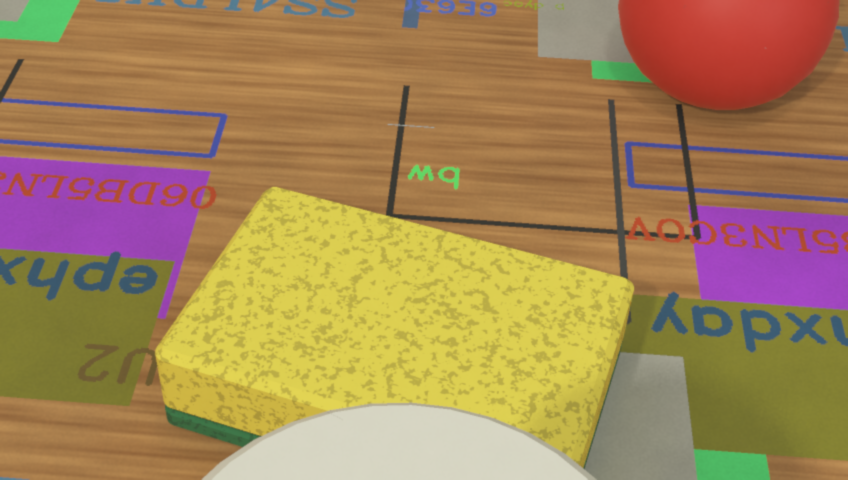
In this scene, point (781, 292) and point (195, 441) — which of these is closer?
point (195, 441)

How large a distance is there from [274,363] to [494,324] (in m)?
0.054

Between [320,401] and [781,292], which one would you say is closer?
[320,401]

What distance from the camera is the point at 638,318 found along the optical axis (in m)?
0.335

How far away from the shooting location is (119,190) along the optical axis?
1.202 ft

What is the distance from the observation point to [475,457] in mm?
137

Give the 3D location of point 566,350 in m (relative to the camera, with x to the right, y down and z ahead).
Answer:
(0.034, 0.026, 0.288)

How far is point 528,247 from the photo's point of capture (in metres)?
0.354

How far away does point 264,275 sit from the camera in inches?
11.94

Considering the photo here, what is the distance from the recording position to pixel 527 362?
285 millimetres

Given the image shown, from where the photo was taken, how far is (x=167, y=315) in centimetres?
32.9

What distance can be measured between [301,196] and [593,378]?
9.5 centimetres

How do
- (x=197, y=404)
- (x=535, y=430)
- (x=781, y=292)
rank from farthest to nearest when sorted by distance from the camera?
(x=781, y=292) → (x=197, y=404) → (x=535, y=430)

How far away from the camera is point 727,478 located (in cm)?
29.6

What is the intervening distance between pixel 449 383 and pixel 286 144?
13.3cm

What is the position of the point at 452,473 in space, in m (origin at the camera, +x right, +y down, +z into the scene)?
(0.003, 0.026, 0.135)

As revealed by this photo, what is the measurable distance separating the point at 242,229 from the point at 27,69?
140 millimetres

